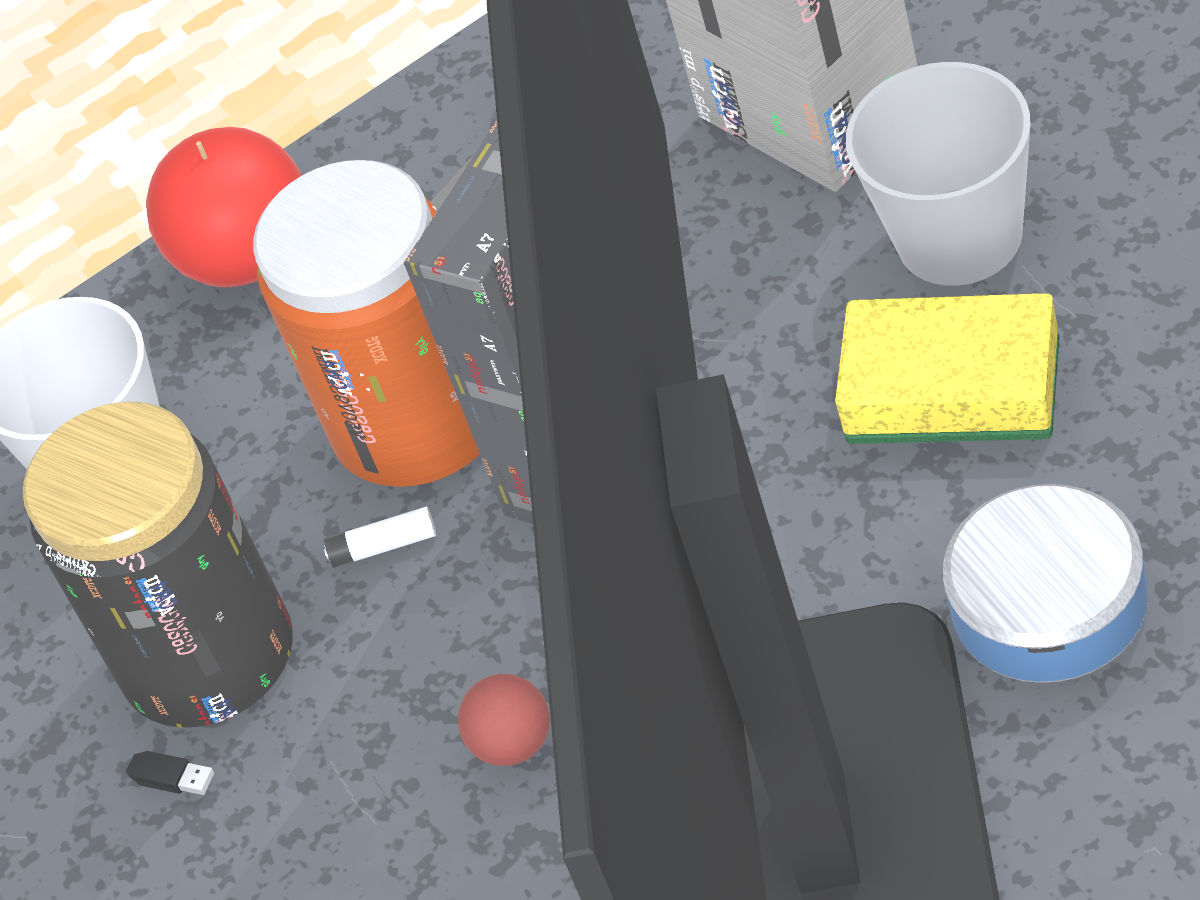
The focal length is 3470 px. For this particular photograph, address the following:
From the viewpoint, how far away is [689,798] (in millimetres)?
1108

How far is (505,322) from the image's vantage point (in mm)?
1465

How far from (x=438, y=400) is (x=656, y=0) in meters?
0.311

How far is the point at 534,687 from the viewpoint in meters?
1.497

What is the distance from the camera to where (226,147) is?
1.677 m

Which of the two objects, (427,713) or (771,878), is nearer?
(771,878)

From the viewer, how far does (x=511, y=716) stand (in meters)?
1.481

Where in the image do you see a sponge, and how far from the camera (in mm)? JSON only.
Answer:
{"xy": [948, 369], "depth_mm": 1550}

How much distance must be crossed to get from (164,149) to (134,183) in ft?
0.137

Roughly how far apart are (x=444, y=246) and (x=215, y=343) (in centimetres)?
27.6

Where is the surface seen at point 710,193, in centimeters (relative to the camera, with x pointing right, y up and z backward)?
(5.4, 12.5, -168.9)

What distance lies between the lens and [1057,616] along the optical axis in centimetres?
145.3

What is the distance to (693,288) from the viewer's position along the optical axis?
165.4 centimetres

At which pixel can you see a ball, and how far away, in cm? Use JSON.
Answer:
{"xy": [503, 720], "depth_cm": 148.0}

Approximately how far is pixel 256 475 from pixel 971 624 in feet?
1.217

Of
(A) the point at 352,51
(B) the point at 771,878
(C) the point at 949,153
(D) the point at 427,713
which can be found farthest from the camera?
(A) the point at 352,51

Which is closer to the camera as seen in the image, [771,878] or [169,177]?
[771,878]

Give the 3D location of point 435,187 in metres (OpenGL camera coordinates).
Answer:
(-0.082, 0.131, -1.731)

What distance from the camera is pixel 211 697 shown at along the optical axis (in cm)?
153.6
